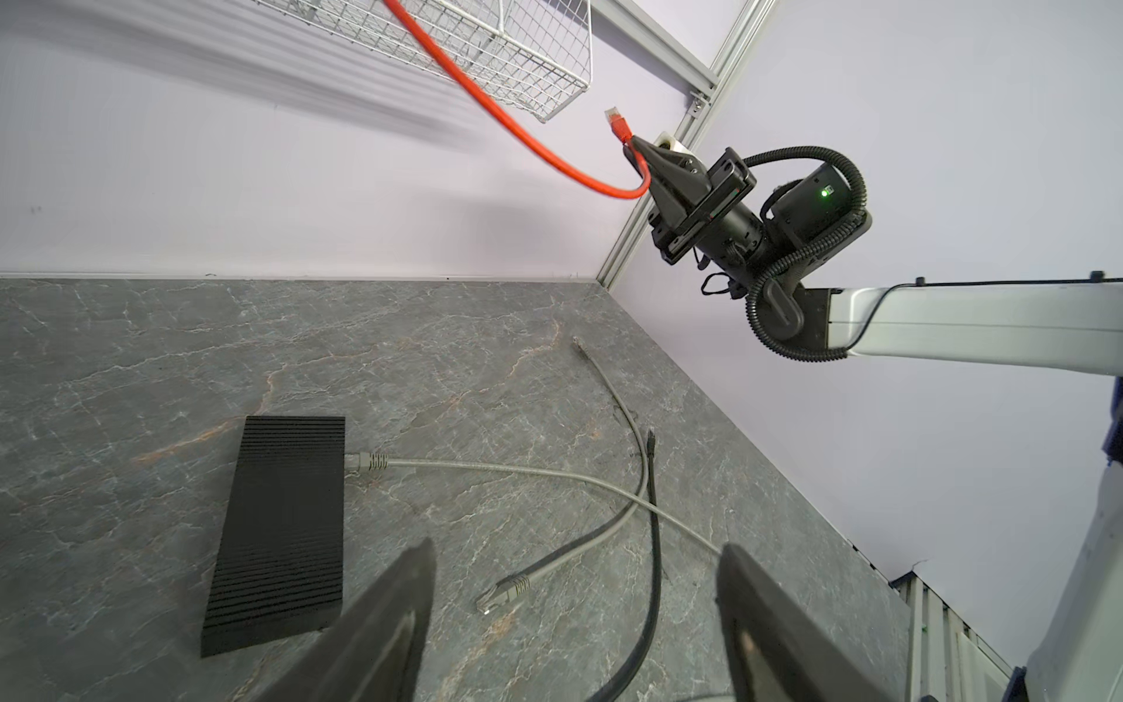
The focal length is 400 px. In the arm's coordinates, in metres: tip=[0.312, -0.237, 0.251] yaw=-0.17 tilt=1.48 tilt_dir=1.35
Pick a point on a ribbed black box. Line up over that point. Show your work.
Ribbed black box: at (278, 571)
Where the gripper would land: below the picture
Gap right in the picture ≈ -0.097 m
Gap up in the picture ≈ 0.084 m
Picture right, in the arm's axes = (cos(yaw), sin(yaw)) = (cos(-0.17), sin(-0.17)) = (0.986, -0.169)
Picture up, in the arm's axes = (-sin(yaw), cos(yaw)) = (0.169, 0.986)
Move = gap right · picture right + gap up · picture up = -0.097 · (0.986, -0.169) + 0.084 · (0.169, 0.986) = (-0.081, 0.099) m
Target = tip + move = (0.312, -0.237) + (-0.081, 0.099) = (0.231, -0.138) m
Distance to move = √((-0.081)² + 0.099²) = 0.128 m
Already lined up (within 0.02 m)? 0.128 ≥ 0.02, so no
